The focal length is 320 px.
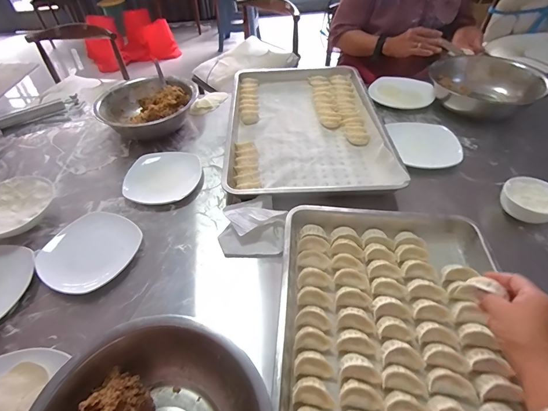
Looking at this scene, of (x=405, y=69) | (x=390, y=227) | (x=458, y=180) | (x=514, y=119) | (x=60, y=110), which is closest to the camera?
(x=390, y=227)

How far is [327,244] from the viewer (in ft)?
1.924

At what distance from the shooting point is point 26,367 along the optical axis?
448mm

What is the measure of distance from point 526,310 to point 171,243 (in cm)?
53.4

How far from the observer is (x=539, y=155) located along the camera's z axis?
0.794 meters

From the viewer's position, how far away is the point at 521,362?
333 mm

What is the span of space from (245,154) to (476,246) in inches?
19.36

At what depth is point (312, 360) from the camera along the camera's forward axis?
457 millimetres

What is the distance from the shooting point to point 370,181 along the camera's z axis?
72.6 centimetres

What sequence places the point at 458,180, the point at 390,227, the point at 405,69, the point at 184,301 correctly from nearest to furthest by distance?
the point at 184,301 < the point at 390,227 < the point at 458,180 < the point at 405,69

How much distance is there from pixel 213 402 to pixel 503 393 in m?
0.366

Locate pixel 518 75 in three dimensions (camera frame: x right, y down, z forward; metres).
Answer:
(0.640, -0.342, 0.912)

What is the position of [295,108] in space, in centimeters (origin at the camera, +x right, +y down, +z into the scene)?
(6.0, -28.8, 96.8)

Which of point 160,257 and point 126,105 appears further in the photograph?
point 126,105

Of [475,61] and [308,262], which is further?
[475,61]

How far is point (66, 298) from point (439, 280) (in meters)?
0.639

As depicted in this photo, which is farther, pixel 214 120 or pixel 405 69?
pixel 405 69

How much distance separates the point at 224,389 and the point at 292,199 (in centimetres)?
36.9

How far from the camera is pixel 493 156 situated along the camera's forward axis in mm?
791

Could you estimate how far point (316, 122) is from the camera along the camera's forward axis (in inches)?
35.02

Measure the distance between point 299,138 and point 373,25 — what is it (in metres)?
0.553

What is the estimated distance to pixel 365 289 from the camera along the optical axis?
546mm

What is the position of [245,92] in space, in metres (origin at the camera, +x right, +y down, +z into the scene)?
(-0.090, -0.343, 0.979)
